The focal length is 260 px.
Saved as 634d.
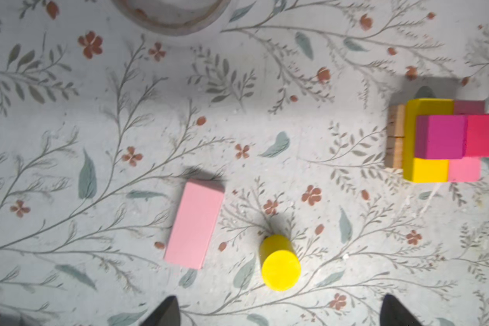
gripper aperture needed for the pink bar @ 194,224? Around 3.0 cm.
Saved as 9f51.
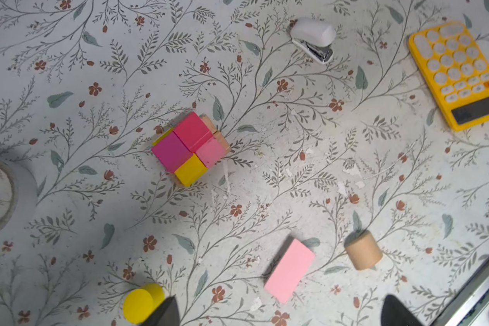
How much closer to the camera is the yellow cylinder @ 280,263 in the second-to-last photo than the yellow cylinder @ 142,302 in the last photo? 6.8 cm.
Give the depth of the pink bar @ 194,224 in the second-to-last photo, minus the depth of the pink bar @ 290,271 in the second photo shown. -9.1 cm.
